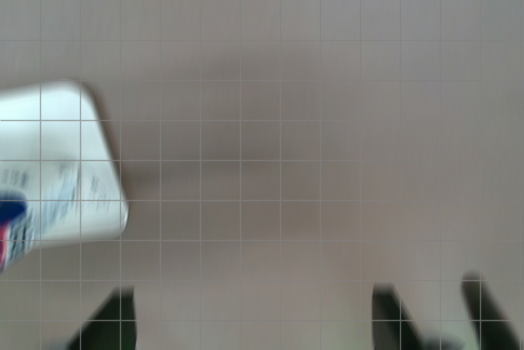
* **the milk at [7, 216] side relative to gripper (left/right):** Left
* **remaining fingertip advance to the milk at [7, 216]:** 0.265 metres
